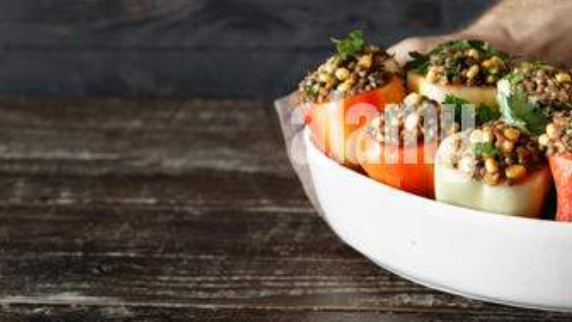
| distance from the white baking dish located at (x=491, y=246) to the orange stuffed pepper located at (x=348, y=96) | 19.1 centimetres |
